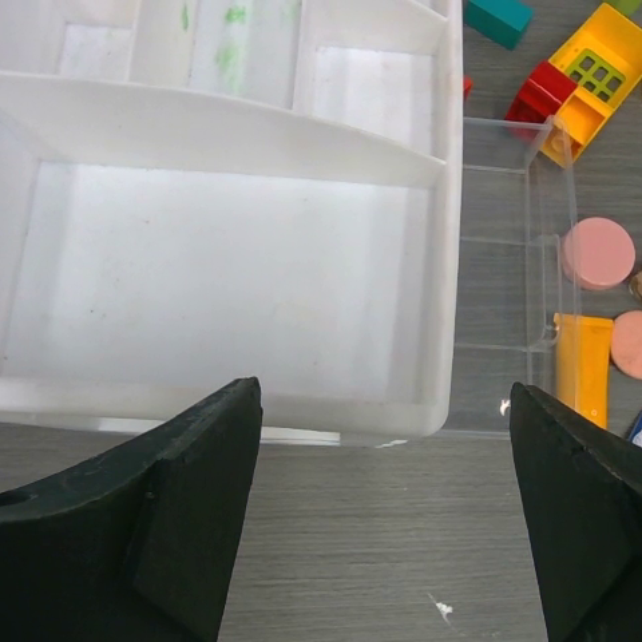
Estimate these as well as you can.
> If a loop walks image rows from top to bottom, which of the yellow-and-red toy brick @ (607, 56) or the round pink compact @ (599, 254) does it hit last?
the round pink compact
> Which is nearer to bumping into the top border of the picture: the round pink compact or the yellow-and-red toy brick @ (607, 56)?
the yellow-and-red toy brick
